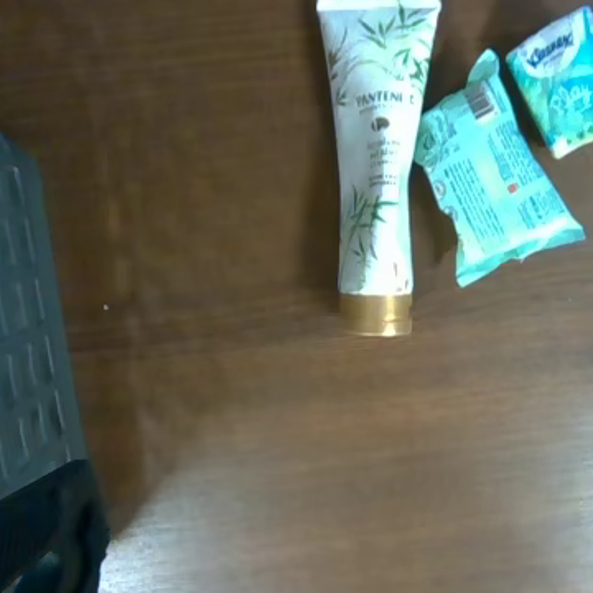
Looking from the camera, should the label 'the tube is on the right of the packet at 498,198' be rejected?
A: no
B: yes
B
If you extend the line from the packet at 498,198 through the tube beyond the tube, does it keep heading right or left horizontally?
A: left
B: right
A
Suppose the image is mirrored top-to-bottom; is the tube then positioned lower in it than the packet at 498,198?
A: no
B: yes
B
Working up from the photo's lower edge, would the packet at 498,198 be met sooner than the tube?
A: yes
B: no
A
